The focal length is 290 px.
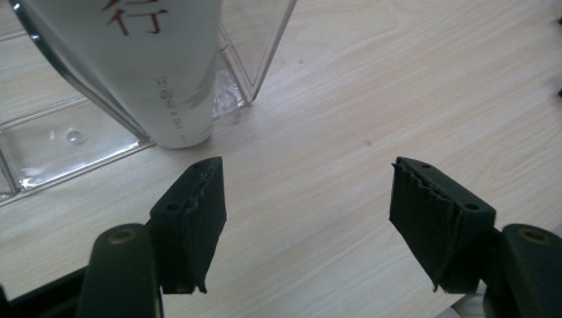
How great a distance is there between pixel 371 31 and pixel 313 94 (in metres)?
0.081

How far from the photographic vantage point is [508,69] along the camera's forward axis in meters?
0.278

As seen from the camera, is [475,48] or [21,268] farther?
[475,48]

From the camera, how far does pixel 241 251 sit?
0.661 ft

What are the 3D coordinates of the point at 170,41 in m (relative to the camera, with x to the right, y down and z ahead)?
(-0.027, -0.029, 0.071)

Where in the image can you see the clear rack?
[53, 142]

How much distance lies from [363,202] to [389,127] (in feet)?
0.217

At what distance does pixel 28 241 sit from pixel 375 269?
234mm

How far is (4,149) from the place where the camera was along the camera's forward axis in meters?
0.174

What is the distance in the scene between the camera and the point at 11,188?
173mm

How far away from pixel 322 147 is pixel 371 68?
8.3 cm

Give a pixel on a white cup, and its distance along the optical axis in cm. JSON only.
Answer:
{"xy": [142, 60], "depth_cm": 7.5}

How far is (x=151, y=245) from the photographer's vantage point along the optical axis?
0.205 ft

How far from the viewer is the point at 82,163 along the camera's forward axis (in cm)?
18.3

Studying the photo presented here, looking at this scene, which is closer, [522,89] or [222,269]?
[222,269]

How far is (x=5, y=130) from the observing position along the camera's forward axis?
17.6 cm

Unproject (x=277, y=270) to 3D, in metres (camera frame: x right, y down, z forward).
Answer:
(-0.003, 0.080, 0.206)

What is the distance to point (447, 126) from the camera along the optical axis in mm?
253
